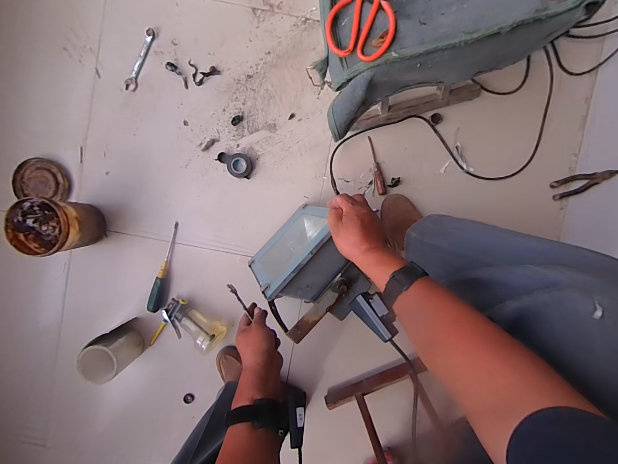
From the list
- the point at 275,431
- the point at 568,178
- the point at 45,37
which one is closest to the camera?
the point at 275,431

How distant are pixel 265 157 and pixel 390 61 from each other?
37.6 cm

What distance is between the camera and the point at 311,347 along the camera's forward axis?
0.724 meters

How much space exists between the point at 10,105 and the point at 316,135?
27.79 inches

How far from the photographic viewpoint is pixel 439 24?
0.372 m

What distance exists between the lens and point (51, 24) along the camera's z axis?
612mm

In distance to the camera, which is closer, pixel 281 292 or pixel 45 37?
pixel 281 292

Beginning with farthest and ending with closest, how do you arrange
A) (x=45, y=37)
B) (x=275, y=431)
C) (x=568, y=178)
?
(x=568, y=178) → (x=45, y=37) → (x=275, y=431)

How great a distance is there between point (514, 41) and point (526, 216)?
0.463 metres

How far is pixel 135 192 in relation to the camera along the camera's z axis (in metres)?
0.707

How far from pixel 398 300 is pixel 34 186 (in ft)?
2.807

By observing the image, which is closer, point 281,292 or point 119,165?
point 281,292

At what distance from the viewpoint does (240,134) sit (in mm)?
677

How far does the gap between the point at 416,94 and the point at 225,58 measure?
473 mm

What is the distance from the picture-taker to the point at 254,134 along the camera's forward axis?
67.8 centimetres

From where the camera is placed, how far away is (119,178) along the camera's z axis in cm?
68.4

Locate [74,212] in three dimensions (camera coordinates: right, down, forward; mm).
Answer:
(-507, -42, 594)

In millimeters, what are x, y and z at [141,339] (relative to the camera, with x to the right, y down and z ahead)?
(-435, 278, 710)

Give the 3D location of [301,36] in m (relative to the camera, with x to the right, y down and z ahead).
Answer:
(-0.017, -0.468, 0.657)

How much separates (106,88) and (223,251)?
0.470m

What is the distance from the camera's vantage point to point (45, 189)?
25.95 inches

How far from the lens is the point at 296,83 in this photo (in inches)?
26.34

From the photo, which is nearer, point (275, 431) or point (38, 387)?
point (275, 431)
